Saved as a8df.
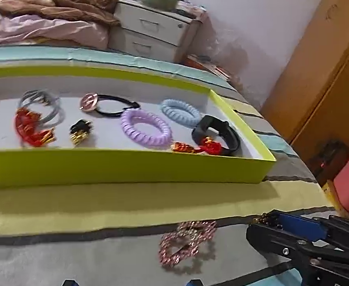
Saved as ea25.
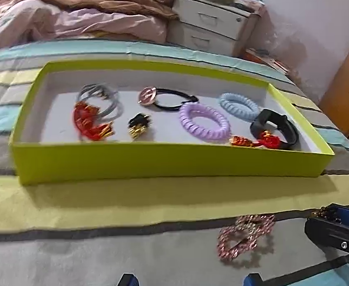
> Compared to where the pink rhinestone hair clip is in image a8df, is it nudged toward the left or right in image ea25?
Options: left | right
right
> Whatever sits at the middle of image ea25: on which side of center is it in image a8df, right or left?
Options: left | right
left
